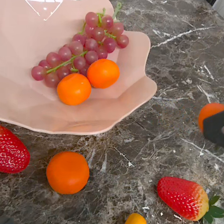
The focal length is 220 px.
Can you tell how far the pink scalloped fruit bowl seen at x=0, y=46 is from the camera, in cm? 28.7 centimetres.
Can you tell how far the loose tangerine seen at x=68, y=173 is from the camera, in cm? 21.2 centimetres.
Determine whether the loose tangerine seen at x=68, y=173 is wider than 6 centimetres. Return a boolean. False
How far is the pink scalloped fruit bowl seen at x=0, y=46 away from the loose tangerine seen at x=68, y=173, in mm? 187 millimetres.
